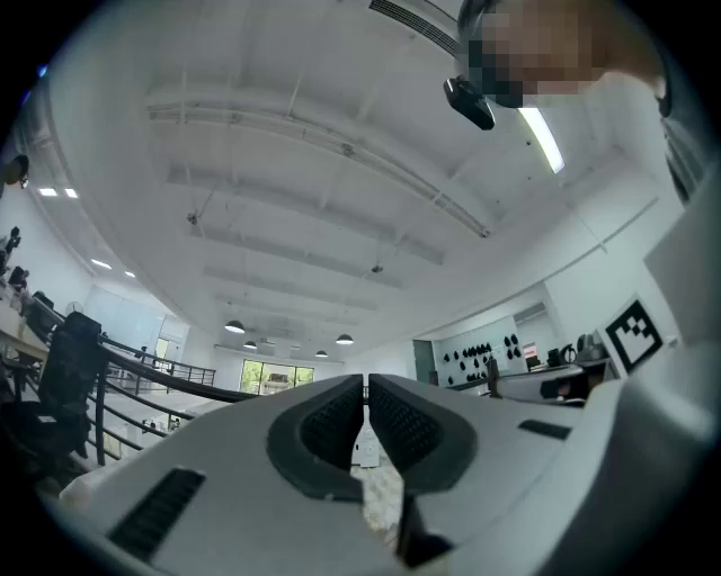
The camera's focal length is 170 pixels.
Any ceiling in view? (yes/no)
Yes
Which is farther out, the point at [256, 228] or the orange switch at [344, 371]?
Not in this picture
